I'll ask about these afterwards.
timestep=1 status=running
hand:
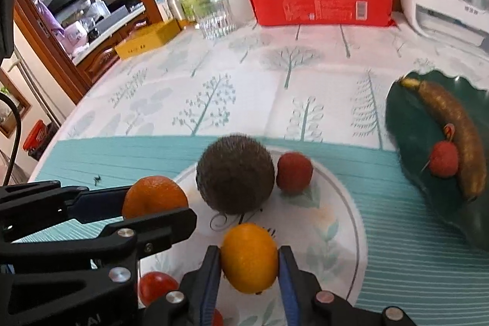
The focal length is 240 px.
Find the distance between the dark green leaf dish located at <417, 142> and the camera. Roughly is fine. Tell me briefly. Somewhere near 18 centimeters.
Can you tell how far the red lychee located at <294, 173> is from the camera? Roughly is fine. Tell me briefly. Somewhere near 18 centimeters.
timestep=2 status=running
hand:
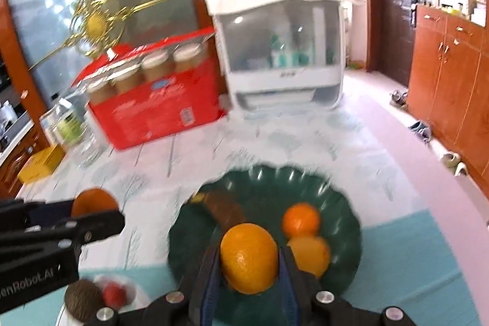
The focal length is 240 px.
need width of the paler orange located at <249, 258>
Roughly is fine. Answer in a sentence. I'd put it at 3 centimeters.
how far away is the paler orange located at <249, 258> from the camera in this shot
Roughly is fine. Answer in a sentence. The paler orange located at <249, 258> sits about 10 centimeters away.
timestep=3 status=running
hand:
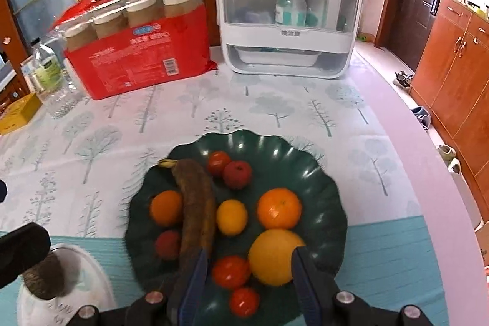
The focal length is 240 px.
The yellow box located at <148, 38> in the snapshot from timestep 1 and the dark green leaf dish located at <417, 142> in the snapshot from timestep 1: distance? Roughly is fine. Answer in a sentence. I'd say 62 centimeters.
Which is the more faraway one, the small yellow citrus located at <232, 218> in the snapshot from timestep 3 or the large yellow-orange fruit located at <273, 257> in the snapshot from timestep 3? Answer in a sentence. The small yellow citrus lies farther out.
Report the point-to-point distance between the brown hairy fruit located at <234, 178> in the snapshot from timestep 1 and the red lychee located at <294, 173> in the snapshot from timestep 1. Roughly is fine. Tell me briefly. About 5 centimeters apart.
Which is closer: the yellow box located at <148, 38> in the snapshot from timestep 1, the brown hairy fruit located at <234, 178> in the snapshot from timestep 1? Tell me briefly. Looks like the brown hairy fruit.
